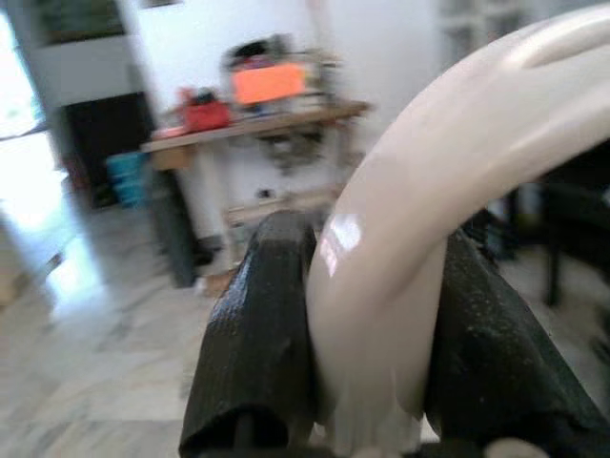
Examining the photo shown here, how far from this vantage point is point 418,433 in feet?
0.222

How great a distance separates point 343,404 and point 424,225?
0.105 feet

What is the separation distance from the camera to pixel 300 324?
59 mm

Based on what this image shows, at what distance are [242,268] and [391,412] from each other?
3.5cm

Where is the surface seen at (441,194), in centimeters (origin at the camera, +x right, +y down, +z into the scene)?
(2.2, -0.4, 6.1)

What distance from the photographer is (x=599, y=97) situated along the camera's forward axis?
56 mm

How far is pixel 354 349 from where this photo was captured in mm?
58

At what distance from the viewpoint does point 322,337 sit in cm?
5.9

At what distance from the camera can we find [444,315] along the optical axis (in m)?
0.060

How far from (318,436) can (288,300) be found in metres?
0.026

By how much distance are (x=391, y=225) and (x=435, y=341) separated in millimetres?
20

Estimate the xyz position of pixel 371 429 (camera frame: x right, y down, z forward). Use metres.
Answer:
(0.011, 0.035, 0.064)

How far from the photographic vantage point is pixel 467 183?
61 mm

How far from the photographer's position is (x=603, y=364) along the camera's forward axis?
751 millimetres

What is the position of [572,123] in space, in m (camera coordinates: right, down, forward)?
(0.039, -0.014, 0.056)

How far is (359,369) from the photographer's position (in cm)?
5.9

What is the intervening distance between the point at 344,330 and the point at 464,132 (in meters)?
0.037
